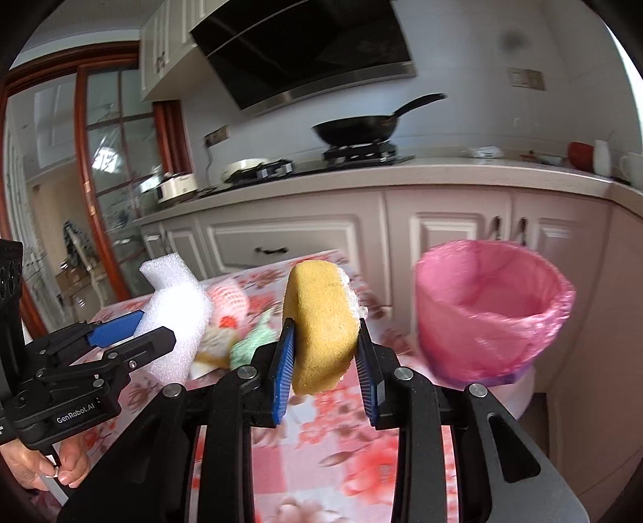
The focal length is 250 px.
In reality, the yellow sponge is 0.028 m wide.
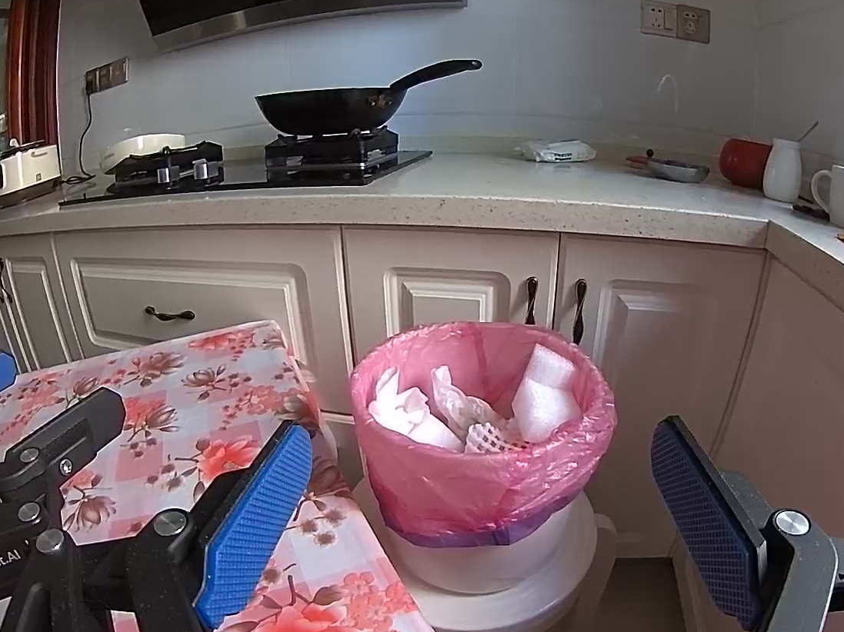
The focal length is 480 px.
In reality, the pink bag is 0.211 m wide.
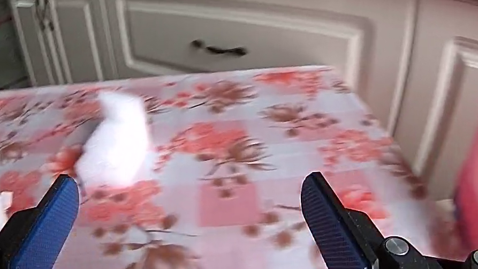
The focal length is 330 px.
In reality, the small tissue at (112,159) is 0.064 m wide.
